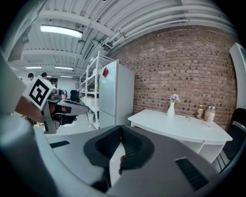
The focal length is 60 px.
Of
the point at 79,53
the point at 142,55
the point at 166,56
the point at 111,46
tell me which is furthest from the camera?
the point at 79,53

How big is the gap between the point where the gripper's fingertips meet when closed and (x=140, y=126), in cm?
61.1

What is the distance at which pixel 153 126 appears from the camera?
0.48 m

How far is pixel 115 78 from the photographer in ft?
2.67

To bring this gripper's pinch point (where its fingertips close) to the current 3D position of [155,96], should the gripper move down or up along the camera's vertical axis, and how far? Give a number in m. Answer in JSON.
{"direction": "up", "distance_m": 0.063}

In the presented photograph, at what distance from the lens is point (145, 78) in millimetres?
1106

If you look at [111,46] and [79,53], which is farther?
[79,53]

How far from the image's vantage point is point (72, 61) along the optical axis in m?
2.80

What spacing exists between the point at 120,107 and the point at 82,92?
218.4 cm

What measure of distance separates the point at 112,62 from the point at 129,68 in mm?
647

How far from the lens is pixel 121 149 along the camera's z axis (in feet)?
2.81

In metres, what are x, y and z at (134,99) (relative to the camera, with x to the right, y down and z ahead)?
(0.278, 0.057, 1.292)

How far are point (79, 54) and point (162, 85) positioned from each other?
369.0 centimetres

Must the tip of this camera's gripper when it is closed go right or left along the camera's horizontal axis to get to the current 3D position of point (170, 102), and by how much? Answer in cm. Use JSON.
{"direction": "right", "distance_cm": 68.3}

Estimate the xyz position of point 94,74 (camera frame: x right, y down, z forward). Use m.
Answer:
(-0.664, -0.527, 1.244)

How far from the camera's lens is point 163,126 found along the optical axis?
0.47 m

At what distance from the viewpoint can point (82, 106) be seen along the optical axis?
0.17 m

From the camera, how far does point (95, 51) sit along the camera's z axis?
1.81 meters

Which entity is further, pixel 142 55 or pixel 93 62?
pixel 93 62

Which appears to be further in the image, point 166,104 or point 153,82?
point 153,82

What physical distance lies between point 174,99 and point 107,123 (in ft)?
3.67

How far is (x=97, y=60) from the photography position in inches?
44.86

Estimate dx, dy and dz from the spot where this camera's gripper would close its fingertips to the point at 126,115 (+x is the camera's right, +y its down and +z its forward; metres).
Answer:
(0.091, 0.311, 1.000)

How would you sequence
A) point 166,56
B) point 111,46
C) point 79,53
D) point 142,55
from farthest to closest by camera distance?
point 79,53 → point 111,46 → point 142,55 → point 166,56

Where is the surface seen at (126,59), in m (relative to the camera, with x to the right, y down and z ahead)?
(0.116, -1.010, 1.417)

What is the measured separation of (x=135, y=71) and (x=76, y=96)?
4.01 metres

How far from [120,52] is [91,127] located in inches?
97.29
